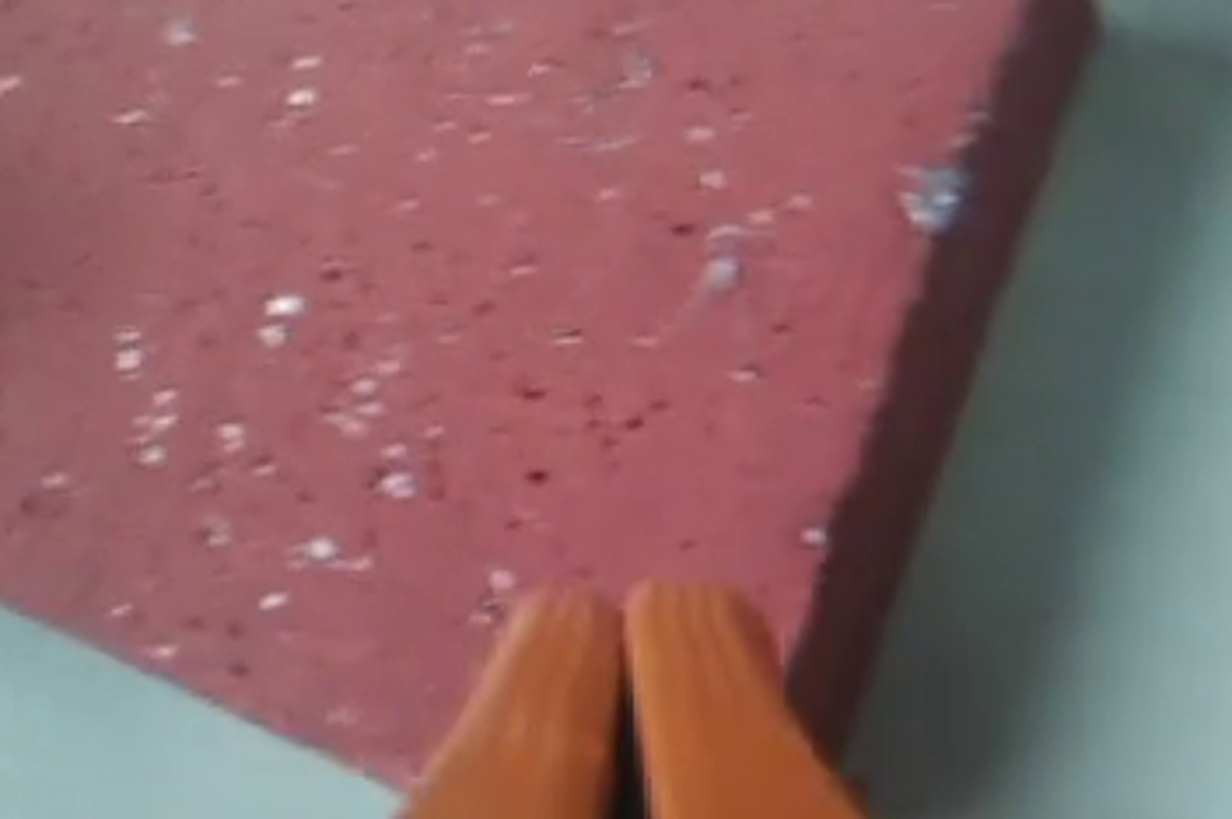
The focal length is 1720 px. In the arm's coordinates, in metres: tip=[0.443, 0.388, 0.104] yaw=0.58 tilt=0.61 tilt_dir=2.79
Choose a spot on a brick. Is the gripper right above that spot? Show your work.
Brick: pixel (274, 190)
Where the gripper would land: (950, 605)
Offset right in the picture ≈ -0.079 m
Offset up in the picture ≈ 0.052 m
Picture right, in the arm's axes = (cos(yaw), sin(yaw)) = (cos(0.58), sin(0.58)) = (0.836, 0.548)
Picture up, in the arm's axes = (-sin(yaw), cos(yaw)) = (-0.548, 0.836)
Move = offset right × picture right + offset up × picture up = -0.079 × (0.836, 0.548) + 0.052 × (-0.548, 0.836) = (-0.095, 0.000) m
New position = tip + move = (0.443, 0.388) + (-0.095, 0.000) = (0.348, 0.388) m
Length of the move = √((-0.095)² + 0.000²) = 0.095 m
Lined up (within 0.02 m)? 0.095 ≥ 0.02, so no
